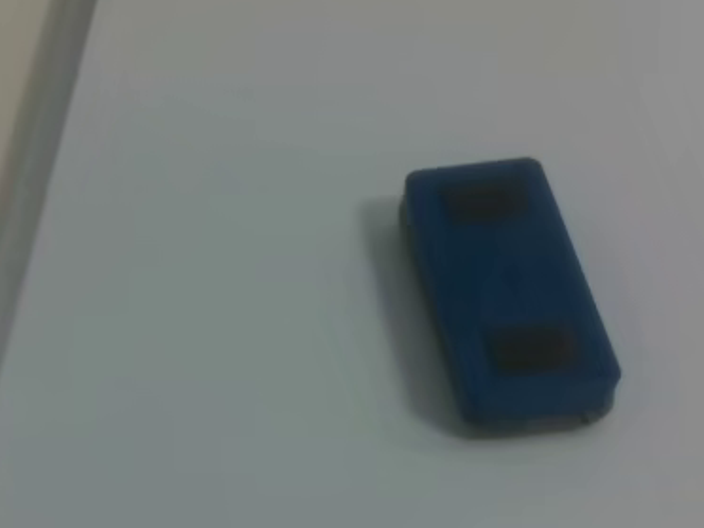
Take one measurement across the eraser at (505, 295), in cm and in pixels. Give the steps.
True span ≈ 5.9 cm
Edge pixels: (431, 320), (582, 271)
Span in the image = sqrt((582 - 431)^2 + (320 - 271)^2) = 159 px
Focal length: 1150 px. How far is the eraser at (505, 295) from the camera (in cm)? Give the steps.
Depth = focal length * true span / span in the image = 1150 * 5.9 / 159 = 42.7 cm
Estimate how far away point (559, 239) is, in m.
0.439
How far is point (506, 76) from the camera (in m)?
0.520
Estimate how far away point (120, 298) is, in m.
0.470
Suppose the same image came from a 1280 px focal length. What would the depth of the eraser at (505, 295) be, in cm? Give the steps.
Depth = focal length * true span / span in the image = 1280 * 5.9 / 159 = 47.5 cm
